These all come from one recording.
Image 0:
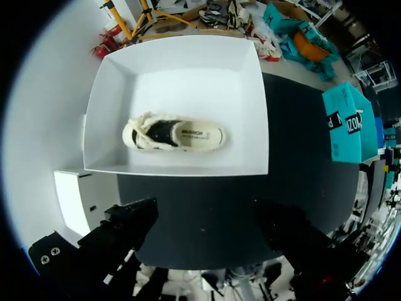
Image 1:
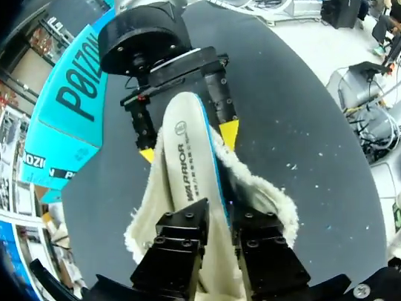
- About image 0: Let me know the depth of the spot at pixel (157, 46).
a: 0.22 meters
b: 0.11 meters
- a
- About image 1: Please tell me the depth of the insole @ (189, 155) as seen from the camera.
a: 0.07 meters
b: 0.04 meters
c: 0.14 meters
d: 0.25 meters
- c
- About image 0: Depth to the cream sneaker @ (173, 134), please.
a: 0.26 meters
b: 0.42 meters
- a
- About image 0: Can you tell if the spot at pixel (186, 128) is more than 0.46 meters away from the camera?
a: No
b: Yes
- a
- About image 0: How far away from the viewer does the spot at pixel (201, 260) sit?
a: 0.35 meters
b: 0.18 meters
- a
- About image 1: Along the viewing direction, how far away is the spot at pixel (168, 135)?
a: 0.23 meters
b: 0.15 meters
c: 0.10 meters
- b
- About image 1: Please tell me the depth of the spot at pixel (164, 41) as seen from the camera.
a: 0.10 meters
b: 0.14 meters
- a
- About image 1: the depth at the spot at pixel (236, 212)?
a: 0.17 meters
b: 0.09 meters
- b
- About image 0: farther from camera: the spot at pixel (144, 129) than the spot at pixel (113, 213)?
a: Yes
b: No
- a
